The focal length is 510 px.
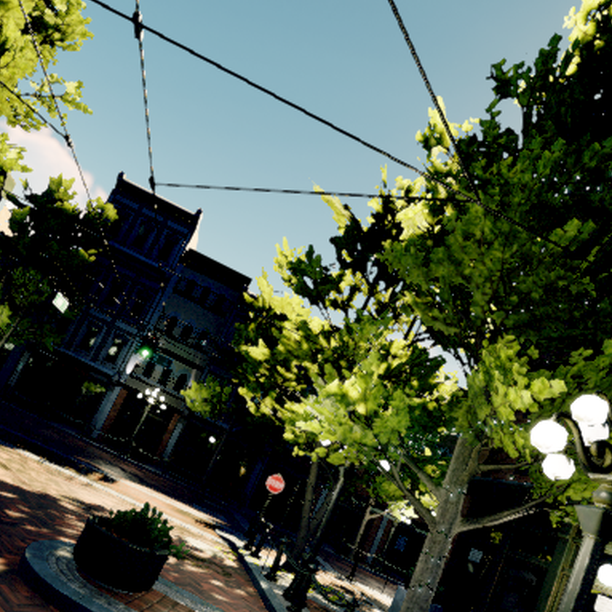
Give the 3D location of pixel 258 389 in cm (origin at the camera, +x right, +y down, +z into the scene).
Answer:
(-127, 220, 1298)

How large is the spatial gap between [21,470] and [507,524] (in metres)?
10.2

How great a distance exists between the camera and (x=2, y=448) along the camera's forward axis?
11031mm

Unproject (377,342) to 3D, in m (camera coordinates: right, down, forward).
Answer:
(1.59, 0.93, 12.03)

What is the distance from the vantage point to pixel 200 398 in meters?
23.7

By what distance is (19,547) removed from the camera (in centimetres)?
529

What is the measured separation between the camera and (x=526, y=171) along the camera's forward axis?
6.50 m

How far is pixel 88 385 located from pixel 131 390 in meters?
2.42

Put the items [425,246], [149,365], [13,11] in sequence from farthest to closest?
[149,365], [13,11], [425,246]

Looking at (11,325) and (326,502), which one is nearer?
(326,502)

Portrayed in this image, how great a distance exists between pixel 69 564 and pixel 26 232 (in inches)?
874

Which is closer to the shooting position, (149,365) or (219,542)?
(219,542)

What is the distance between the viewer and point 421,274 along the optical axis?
7.52m

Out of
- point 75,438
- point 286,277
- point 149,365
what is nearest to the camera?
point 286,277

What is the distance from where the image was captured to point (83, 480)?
467 inches

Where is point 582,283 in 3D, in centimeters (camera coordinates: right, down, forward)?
(295, -17, 607)

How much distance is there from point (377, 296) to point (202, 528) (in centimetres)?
804

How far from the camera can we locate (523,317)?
264 inches

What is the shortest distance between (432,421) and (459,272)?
6.49 metres

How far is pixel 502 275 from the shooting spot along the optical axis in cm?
651

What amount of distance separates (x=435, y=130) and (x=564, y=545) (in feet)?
25.0

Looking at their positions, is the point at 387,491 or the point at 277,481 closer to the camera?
the point at 277,481

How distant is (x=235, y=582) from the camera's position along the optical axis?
8649 mm
